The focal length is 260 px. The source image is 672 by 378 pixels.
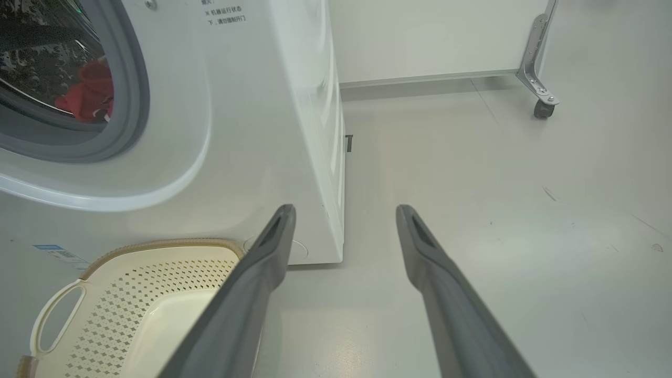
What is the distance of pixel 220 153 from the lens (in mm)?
265

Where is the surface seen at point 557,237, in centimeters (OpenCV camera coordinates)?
(40.1, 8.9, 45.2)

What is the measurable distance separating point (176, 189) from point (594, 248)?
0.663m

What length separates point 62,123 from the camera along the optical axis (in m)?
0.317

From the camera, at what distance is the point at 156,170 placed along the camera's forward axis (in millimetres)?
310

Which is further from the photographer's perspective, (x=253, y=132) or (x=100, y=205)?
(x=100, y=205)

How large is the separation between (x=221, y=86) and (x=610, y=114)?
3.100 ft

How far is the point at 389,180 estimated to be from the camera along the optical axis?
23.66 inches

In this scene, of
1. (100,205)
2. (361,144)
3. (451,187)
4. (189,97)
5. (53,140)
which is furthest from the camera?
(361,144)

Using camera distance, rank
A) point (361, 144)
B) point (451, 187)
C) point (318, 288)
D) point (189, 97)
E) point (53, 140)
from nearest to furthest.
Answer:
point (189, 97) → point (53, 140) → point (318, 288) → point (451, 187) → point (361, 144)

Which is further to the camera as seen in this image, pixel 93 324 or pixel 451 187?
pixel 451 187

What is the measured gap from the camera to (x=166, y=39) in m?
0.199

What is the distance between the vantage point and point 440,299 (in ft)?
0.214

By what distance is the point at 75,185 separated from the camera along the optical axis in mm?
333

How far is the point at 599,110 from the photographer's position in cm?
66.9

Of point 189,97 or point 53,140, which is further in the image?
point 53,140

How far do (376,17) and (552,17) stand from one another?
452 millimetres

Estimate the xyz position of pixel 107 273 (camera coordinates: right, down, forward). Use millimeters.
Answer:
(-352, 132, 388)

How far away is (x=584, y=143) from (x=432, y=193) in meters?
0.408

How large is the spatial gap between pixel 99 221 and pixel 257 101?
33.3cm

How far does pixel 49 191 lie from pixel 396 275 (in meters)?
0.533

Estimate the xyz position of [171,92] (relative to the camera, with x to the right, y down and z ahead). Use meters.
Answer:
(-0.150, -0.089, 0.234)

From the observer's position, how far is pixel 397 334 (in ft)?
1.260
